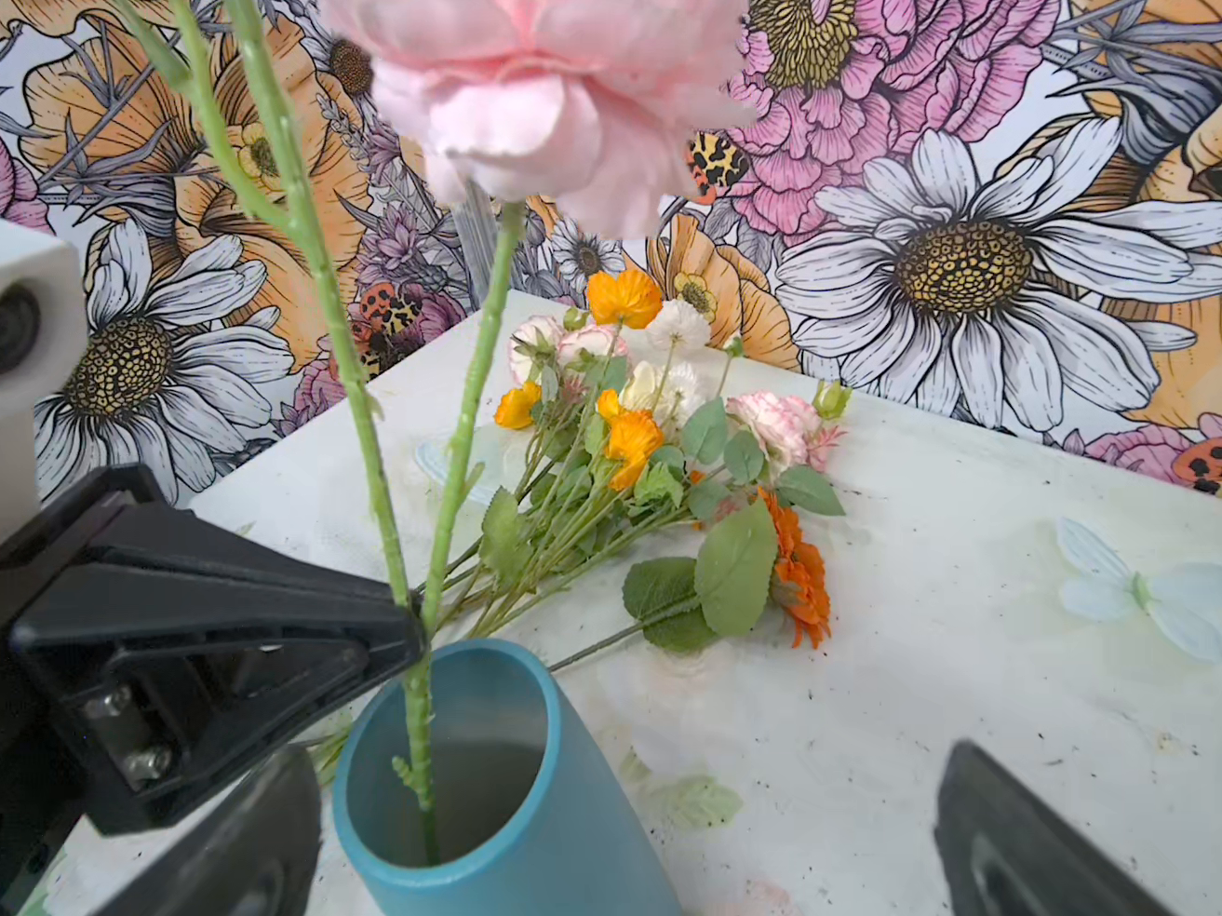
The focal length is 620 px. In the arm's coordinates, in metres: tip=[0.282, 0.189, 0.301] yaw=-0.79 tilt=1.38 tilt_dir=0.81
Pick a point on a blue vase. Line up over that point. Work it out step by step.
Blue vase: pixel (548, 875)
Spot straight below the gripper: below the image
Gap right in the image ≈ -0.037 m
Gap up in the image ≈ 0.024 m
Image right, in the arm's axes = (cos(yaw), sin(yaw)) = (cos(-0.79), sin(-0.79)) = (0.704, -0.710)
Image up, in the arm's axes = (-sin(yaw), cos(yaw)) = (0.710, 0.704)
Move = gap right * image right + gap up * image up = -0.037 * (0.704, -0.710) + 0.024 * (0.710, 0.704) = (-0.009, 0.043) m
New position = tip + move = (0.282, 0.189) + (-0.009, 0.043) = (0.273, 0.232) m
Length of the move = sqrt((-0.009)^2 + 0.043^2) = 0.044 m
Lined up already (within 0.02 m)? 0.044 >= 0.02, so no
